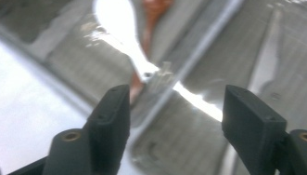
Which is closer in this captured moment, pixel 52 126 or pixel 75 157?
pixel 75 157

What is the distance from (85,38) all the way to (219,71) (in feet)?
0.557

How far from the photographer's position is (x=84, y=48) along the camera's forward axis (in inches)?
10.03

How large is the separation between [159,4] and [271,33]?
0.447ft

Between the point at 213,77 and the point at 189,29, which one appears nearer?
the point at 213,77

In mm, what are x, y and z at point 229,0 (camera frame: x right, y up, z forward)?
(96, 109, 249)

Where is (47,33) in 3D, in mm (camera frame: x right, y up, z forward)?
(-141, 72, 268)

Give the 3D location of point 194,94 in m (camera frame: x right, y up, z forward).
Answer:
(0.045, -0.008, 0.221)

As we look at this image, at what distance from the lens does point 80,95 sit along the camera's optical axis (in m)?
0.239

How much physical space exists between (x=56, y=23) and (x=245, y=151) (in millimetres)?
276

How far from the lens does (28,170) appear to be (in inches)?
2.44

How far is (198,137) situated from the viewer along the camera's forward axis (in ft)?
0.684

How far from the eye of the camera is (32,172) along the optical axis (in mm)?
62

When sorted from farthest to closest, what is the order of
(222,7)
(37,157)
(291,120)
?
(222,7) → (37,157) → (291,120)

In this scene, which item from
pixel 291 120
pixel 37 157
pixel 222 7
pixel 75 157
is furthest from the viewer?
pixel 222 7

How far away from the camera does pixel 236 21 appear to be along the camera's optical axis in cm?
24.0

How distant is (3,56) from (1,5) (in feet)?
0.256

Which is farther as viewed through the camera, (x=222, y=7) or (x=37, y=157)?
(x=222, y=7)

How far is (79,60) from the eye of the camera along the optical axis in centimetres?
25.1

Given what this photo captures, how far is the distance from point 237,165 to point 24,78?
26.5 centimetres

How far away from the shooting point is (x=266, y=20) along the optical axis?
0.775 ft

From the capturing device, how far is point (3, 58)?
0.266m

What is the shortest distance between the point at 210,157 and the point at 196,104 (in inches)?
2.18
